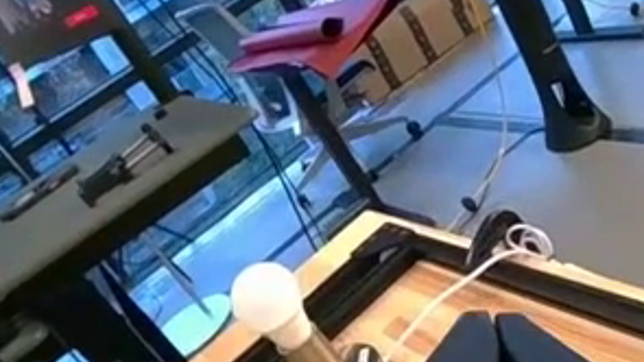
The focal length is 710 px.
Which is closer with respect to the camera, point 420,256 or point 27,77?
point 420,256

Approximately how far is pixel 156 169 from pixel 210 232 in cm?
264.0

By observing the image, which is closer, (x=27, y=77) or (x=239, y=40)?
(x=27, y=77)

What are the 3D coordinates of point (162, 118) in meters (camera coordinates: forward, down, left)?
(1.446, -0.118, 0.300)

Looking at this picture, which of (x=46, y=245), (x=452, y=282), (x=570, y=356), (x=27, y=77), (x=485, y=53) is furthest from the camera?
(x=485, y=53)

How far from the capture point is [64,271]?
108.0 centimetres

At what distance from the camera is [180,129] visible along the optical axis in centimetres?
131.4

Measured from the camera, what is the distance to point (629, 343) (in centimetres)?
50.3

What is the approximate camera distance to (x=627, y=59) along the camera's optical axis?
3.31m

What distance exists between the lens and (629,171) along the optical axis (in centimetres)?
249.5

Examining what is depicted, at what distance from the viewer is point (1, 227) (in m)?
1.39

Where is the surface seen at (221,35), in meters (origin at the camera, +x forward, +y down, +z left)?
(3.547, -0.688, 0.459)

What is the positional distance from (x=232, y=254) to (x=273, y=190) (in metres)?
0.51

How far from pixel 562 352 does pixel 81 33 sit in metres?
1.19

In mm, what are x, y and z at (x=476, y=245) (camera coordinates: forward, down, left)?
(687, 64, -154)

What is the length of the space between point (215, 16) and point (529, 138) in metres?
1.60

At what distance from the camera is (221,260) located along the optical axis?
340.5 cm

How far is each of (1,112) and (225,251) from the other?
1122mm

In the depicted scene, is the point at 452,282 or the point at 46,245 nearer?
the point at 452,282

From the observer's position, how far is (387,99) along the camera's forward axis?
4293 millimetres

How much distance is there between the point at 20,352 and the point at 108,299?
13.5 centimetres

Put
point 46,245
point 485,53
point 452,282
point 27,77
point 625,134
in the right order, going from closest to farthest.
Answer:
point 452,282 < point 46,245 < point 27,77 < point 625,134 < point 485,53

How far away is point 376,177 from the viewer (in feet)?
11.87
